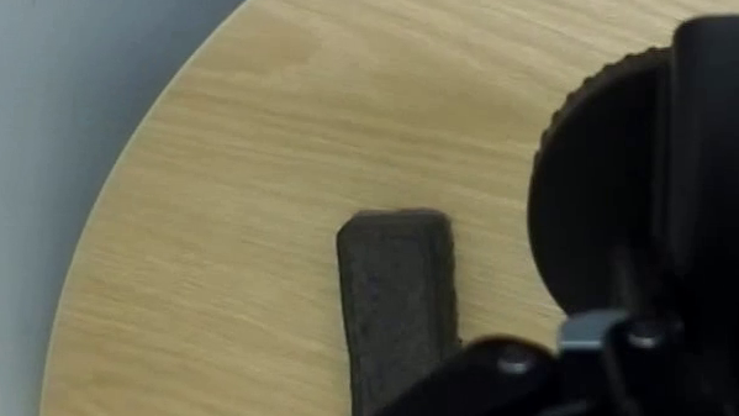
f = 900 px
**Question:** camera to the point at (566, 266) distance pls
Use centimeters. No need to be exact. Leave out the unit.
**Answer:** 19

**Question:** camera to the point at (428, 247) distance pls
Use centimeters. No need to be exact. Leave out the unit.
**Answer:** 42

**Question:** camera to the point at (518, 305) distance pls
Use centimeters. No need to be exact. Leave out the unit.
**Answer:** 44

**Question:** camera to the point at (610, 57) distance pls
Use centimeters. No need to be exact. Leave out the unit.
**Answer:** 40

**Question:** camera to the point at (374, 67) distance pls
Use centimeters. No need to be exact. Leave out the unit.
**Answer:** 44

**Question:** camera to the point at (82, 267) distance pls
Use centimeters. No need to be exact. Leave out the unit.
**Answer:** 52

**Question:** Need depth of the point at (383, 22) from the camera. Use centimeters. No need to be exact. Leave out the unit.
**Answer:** 43

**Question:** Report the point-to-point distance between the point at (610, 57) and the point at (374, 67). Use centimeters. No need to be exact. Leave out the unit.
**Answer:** 11

